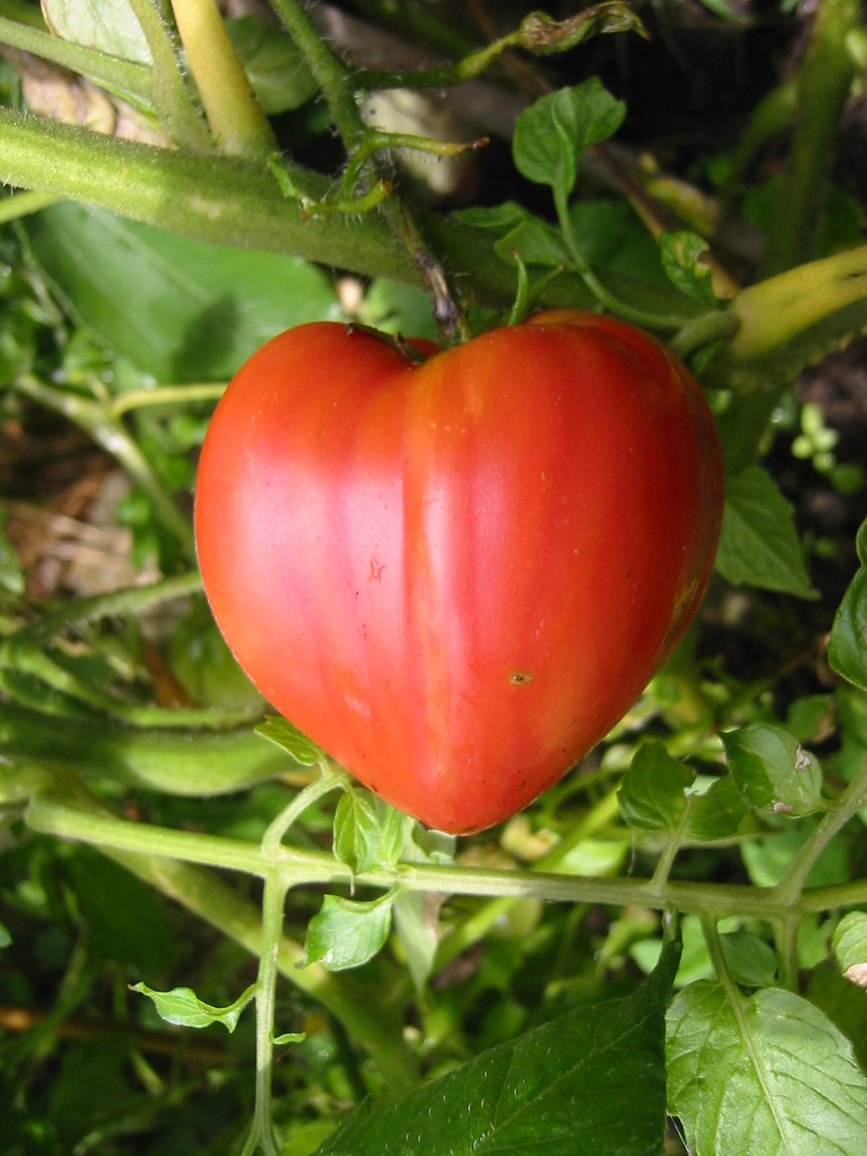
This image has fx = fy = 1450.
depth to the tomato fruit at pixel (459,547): 0.20 m
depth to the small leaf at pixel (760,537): 0.26 m
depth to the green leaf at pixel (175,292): 0.31 m
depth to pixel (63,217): 0.30 m
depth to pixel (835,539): 0.35 m
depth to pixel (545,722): 0.21 m
